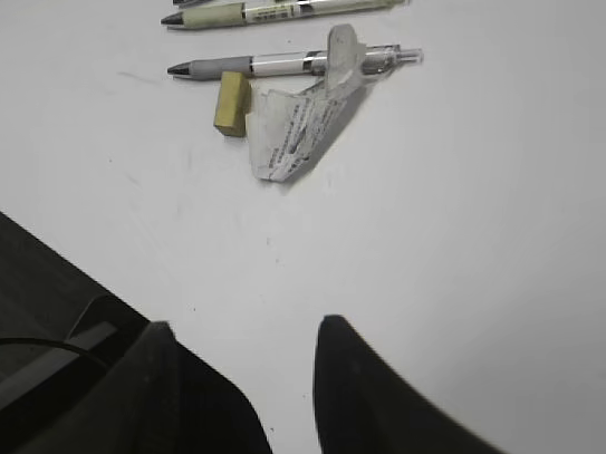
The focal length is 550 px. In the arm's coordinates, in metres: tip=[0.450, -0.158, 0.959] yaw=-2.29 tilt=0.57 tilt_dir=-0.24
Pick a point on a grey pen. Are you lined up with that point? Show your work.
Grey pen: at (271, 64)
Going straight down, the gripper lands at: (336, 315)
Offset right in the image ~ -0.033 m
Offset up in the image ~ 0.143 m
Image right, in the arm's axes = (cos(yaw), sin(yaw)) = (cos(-2.29), sin(-2.29)) = (-0.659, -0.752)
Image up, in the arm's axes = (-sin(yaw), cos(yaw)) = (0.752, -0.659)
Move = offset right * image right + offset up * image up = -0.033 * (-0.659, -0.752) + 0.143 * (0.752, -0.659) = (0.129, -0.069) m
Goal = tip + move = (0.450, -0.158) + (0.129, -0.069) = (0.579, -0.227) m
Distance to move = sqrt(0.129**2 + (-0.069)**2) = 0.146 m
Lined up (within 0.02 m)? 0.146 >= 0.02, so no
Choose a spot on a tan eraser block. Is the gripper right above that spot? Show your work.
Tan eraser block: at (232, 103)
Going straight down, the gripper lands at: (336, 315)
Offset right in the image ~ -0.051 m
Offset up in the image ~ 0.116 m
Image right, in the arm's axes = (cos(yaw), sin(yaw)) = (cos(-2.29), sin(-2.29)) = (-0.659, -0.752)
Image up, in the arm's axes = (-sin(yaw), cos(yaw)) = (0.752, -0.659)
Move = offset right * image right + offset up * image up = -0.051 * (-0.659, -0.752) + 0.116 * (0.752, -0.659) = (0.121, -0.038) m
Goal = tip + move = (0.450, -0.158) + (0.121, -0.038) = (0.571, -0.196) m
Distance to move = sqrt(0.121**2 + (-0.038)**2) = 0.127 m
Lined up (within 0.02 m)? 0.127 >= 0.02, so no
